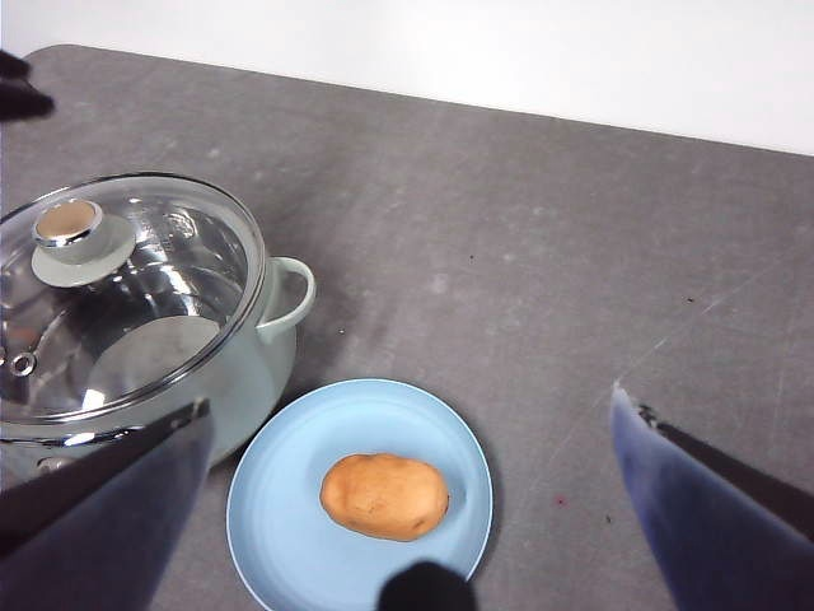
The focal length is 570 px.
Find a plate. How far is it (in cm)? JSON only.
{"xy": [286, 511], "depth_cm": 45.0}
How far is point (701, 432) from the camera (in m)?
0.488
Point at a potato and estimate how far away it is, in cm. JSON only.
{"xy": [384, 498], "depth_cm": 40.4}
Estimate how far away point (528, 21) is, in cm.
71.2
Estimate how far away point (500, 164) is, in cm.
72.3
